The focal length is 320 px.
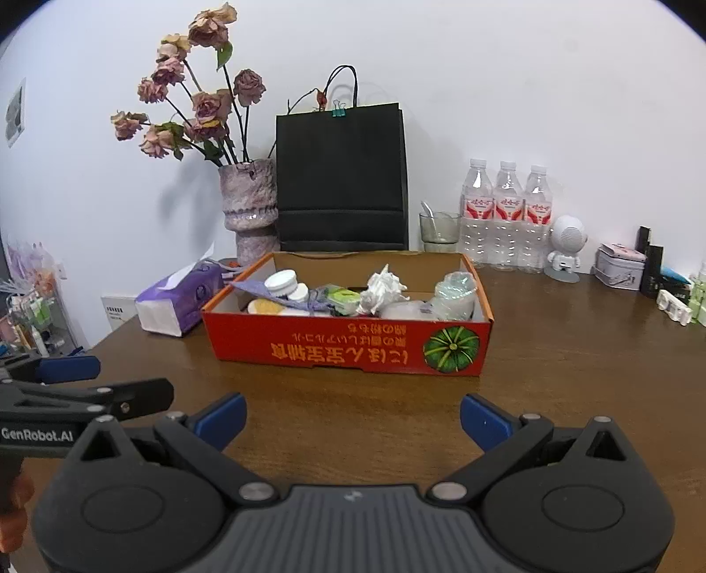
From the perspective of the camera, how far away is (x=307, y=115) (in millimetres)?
547

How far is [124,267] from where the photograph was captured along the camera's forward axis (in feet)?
3.286

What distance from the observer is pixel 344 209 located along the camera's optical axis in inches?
23.86

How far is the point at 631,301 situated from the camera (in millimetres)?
490

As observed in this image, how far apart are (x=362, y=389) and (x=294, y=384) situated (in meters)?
0.077

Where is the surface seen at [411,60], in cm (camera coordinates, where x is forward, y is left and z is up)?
(51.9, -12.1, 53.7)

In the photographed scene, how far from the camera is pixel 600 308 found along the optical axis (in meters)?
0.472

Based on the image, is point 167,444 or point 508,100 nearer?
point 167,444

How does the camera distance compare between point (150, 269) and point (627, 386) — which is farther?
point (150, 269)

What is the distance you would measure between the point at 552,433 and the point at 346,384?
0.942 ft

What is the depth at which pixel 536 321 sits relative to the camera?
1.475ft

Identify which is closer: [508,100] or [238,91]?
[238,91]

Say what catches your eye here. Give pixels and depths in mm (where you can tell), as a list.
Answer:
- clear plastic bag (454,292)
- glass (438,229)
- green packet (342,294): 472 mm
- yellow-and-white plush (264,306)

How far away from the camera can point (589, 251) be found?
0.604 meters

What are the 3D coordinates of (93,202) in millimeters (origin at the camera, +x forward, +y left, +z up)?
(909, 996, 445)

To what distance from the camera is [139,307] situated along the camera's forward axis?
45.5cm

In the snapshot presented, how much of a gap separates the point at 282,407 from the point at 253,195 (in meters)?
0.486

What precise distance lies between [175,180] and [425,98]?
0.702 metres
